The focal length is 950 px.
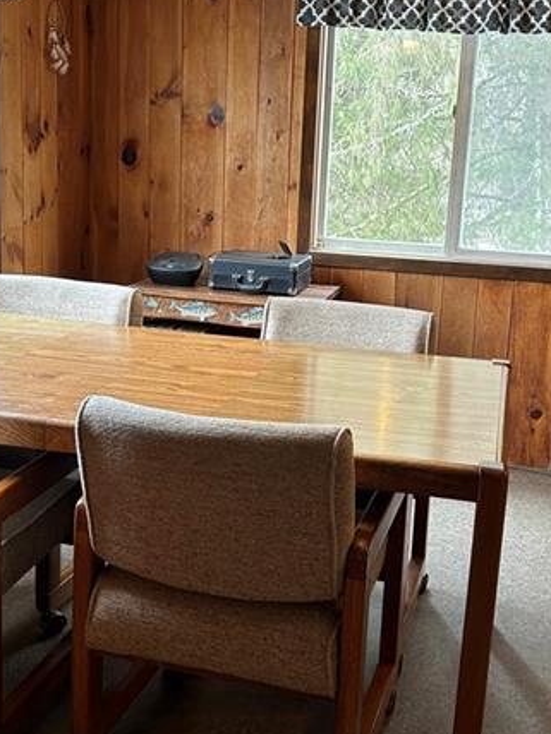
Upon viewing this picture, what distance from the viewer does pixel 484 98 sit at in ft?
11.9

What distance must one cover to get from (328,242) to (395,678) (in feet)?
6.79

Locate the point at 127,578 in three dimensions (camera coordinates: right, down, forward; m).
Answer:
(-0.28, 0.40, 1.86)

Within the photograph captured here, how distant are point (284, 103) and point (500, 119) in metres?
0.87

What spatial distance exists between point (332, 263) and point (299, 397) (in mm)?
1831

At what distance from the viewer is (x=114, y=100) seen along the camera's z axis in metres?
3.98

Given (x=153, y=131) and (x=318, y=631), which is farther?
(x=153, y=131)

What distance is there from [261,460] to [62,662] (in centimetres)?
105

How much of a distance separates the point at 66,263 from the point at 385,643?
2.31 metres

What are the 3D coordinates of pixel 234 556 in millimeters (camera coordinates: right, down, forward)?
(-71, 330, 1689)

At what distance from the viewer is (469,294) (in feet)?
12.4

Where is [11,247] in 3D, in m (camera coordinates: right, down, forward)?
(-0.99, -0.45, 3.56)

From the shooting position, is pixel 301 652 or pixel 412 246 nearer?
pixel 301 652

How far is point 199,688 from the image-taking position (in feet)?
7.75

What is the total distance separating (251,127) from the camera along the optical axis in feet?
12.7

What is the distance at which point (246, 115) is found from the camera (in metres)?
3.86

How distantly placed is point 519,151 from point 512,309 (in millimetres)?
624

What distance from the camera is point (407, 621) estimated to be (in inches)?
103

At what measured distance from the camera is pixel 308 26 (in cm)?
365

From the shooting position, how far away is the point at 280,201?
390cm

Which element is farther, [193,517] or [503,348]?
[503,348]
